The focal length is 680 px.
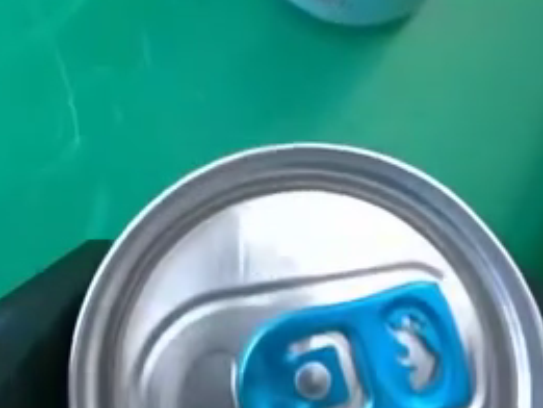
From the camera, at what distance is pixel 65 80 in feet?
0.639

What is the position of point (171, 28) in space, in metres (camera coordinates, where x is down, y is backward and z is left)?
(-0.054, -0.201, 0.031)

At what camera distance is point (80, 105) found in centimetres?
19.4

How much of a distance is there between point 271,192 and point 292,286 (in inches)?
0.47

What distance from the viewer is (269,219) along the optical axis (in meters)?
0.083

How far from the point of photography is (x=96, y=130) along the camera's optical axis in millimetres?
193

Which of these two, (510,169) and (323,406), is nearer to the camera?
(323,406)

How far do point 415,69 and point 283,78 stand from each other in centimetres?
4.0

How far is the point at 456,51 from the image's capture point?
0.684 feet

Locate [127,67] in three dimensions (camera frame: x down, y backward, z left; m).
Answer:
(-0.041, -0.197, 0.043)

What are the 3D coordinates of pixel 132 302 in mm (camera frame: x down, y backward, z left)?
(11, -79, 16)

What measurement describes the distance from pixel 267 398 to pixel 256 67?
140mm

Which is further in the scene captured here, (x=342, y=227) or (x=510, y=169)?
(x=510, y=169)

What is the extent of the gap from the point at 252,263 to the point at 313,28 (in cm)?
13.9

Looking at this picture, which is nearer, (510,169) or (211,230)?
(211,230)

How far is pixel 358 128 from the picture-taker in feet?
0.658

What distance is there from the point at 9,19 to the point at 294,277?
15.5 centimetres

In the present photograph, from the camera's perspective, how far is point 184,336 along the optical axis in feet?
0.257

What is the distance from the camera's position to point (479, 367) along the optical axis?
8.0 centimetres

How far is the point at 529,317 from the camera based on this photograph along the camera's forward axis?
0.081 meters

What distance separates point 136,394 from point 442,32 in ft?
0.546
